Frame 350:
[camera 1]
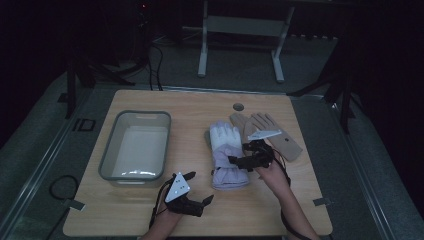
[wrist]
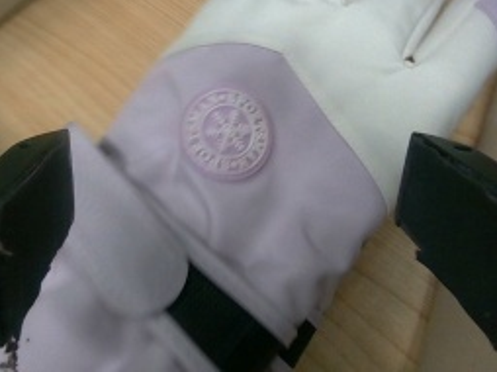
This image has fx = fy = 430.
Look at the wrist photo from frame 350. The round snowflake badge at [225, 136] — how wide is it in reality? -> 1.1 inches
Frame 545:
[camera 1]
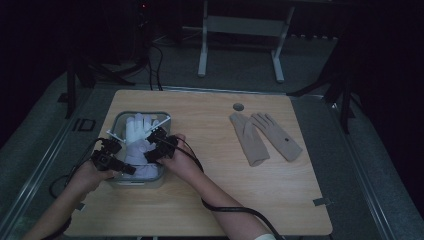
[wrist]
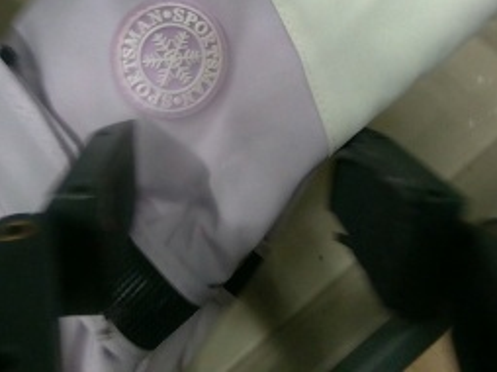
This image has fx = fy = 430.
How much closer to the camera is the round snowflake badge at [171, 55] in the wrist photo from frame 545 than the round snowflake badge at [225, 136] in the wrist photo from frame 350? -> 1.4 inches
